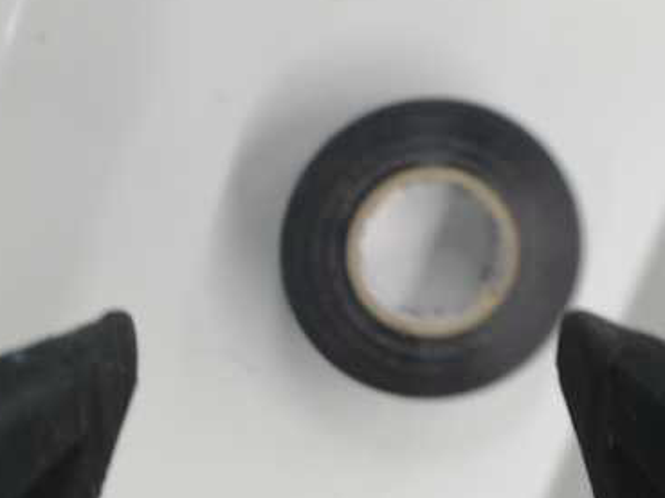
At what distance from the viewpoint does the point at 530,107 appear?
0.272 meters

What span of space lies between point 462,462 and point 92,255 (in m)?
0.103

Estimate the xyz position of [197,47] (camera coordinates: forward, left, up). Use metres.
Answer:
(0.272, 0.032, 0.047)

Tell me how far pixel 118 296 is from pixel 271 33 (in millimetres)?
73

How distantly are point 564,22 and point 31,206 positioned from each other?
13.3 centimetres

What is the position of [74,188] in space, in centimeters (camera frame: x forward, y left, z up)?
(27.4, 6.1, 1.4)

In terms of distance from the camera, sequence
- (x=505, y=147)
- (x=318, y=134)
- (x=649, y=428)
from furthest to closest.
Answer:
(x=318, y=134), (x=505, y=147), (x=649, y=428)

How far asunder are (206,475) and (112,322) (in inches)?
5.15

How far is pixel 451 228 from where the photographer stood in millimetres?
271

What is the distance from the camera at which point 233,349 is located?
27.7 centimetres

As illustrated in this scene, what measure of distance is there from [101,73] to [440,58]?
8.0 centimetres

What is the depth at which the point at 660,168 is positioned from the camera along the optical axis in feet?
0.897

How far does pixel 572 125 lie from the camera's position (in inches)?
10.73

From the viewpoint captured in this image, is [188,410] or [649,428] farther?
[188,410]

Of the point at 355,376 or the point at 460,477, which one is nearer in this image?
the point at 355,376

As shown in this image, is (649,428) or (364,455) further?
(364,455)

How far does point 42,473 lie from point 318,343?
126 millimetres

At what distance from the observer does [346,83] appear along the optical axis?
272 millimetres

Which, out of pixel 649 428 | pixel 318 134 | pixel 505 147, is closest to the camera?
pixel 649 428

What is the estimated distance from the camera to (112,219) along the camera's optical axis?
0.902ft

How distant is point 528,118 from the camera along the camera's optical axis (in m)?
0.272

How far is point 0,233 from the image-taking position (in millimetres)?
275

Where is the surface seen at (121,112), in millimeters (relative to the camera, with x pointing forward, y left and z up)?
(273, 50, 32)
